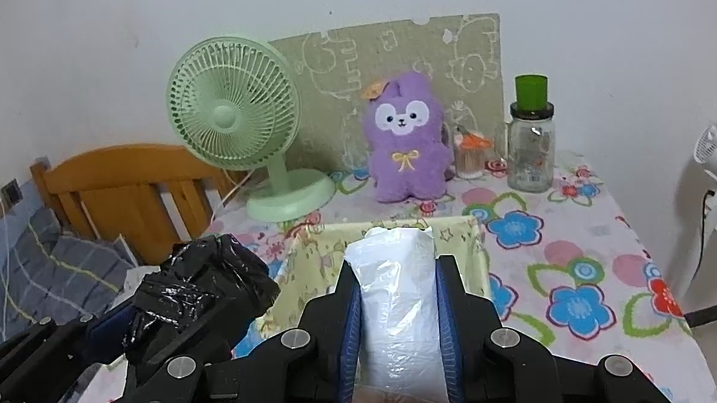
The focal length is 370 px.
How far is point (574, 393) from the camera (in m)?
0.062
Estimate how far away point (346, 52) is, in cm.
66.4
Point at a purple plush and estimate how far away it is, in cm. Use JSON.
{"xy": [409, 160], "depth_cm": 59.8}
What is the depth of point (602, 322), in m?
0.334
